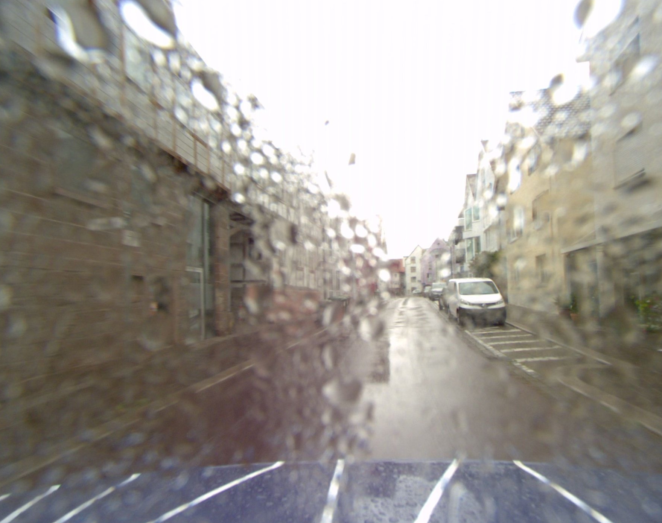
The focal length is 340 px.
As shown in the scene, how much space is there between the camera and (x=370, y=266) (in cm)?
4955

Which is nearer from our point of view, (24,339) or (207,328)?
(24,339)

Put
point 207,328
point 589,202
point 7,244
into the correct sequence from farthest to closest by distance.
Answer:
point 589,202
point 207,328
point 7,244

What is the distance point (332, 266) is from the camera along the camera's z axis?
30.2m

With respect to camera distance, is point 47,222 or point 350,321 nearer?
point 47,222

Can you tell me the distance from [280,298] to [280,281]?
0.83m

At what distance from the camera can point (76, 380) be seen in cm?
565

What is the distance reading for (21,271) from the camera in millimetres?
5038

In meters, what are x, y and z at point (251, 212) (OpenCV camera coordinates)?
(-2.90, -1.76, 12.90)

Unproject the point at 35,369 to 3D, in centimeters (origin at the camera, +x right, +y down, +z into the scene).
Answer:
(-437, 161, 510)

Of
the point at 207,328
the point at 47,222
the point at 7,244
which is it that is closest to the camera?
the point at 7,244

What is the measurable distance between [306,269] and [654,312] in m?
14.6

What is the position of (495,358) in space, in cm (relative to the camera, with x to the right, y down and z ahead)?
(391, 231, 788)

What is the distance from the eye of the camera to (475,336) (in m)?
11.1

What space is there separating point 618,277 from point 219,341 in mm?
12214

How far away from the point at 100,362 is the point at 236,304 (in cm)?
872

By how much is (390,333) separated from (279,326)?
4849mm

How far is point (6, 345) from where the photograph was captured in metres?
4.76

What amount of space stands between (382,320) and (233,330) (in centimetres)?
824

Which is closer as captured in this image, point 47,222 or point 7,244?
point 7,244

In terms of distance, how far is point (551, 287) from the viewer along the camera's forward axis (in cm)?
1486

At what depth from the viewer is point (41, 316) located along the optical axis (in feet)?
17.2

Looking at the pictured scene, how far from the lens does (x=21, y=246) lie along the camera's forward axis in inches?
200
